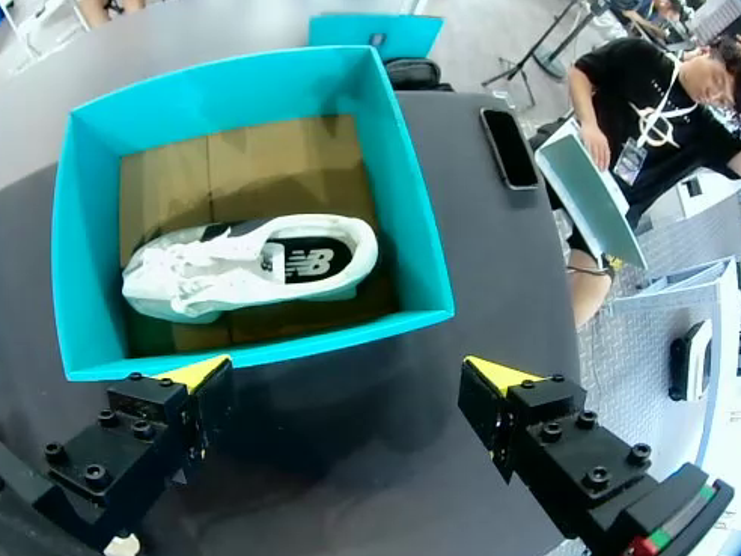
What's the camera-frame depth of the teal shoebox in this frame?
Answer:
The depth is 27.2 centimeters.
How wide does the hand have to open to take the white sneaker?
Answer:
Roughly 7.9 centimeters.
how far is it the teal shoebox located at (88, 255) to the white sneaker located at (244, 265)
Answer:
approx 20.4 centimeters
